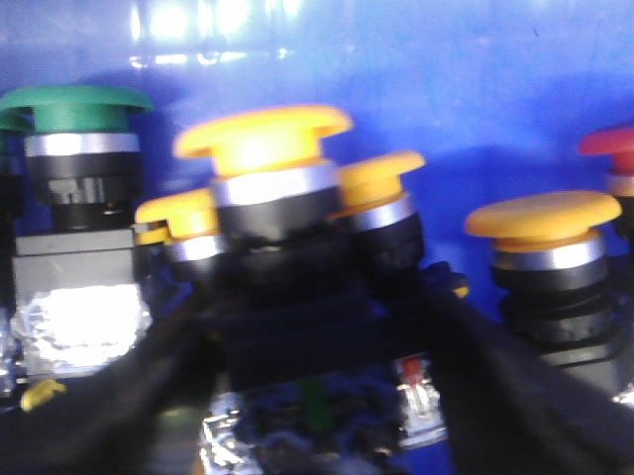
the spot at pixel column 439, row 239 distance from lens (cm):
15.4
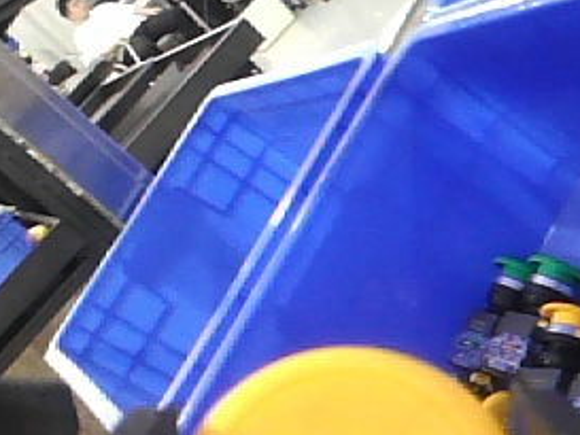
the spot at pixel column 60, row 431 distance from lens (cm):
36.3
